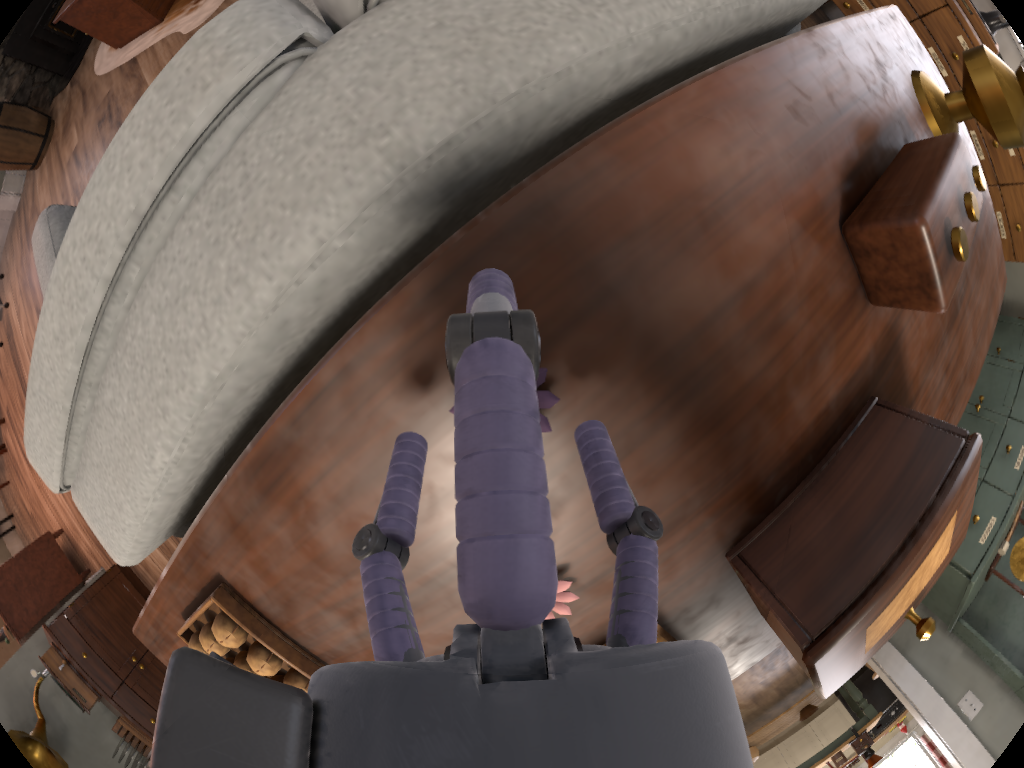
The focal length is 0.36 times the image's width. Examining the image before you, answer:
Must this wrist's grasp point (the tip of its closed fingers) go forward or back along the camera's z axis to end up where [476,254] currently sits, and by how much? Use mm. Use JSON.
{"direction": "forward", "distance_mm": 36}

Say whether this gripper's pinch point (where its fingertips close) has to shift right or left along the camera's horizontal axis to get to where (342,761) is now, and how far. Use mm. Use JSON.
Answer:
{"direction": "left", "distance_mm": 16}

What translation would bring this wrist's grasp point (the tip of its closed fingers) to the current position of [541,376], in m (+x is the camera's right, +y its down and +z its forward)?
(0.018, -0.013, 0.037)

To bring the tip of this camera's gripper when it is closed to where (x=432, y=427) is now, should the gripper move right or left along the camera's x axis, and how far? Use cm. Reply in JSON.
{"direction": "left", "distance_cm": 3.6}

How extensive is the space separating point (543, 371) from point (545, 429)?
28 mm

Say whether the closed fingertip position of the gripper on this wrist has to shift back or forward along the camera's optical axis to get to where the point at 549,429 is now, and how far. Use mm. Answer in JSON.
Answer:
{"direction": "forward", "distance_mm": 43}

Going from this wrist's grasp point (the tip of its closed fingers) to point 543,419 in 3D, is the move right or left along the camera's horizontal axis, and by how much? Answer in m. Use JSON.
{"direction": "right", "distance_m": 0.020}

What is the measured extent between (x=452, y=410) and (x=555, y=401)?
4.8 centimetres

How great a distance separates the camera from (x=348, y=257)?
0.648 ft

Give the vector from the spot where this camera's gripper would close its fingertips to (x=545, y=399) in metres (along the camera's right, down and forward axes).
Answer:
(0.020, -0.002, 0.040)

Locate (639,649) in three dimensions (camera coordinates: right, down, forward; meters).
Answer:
(0.016, 0.033, 0.036)

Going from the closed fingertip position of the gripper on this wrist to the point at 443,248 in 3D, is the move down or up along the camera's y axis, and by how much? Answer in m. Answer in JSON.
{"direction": "up", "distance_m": 0.075}

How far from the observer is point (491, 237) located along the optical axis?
167 millimetres

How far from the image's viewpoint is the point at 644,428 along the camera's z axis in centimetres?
19.1

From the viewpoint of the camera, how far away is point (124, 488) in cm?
19.7

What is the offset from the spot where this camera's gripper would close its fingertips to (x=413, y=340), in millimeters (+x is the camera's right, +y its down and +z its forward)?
(-43, -31, 43)

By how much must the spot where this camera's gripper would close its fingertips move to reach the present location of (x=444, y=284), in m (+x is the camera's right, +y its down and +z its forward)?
(-0.028, -0.057, 0.038)

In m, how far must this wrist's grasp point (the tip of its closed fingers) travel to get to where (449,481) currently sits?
0.079

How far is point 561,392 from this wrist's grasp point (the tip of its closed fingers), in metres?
0.060
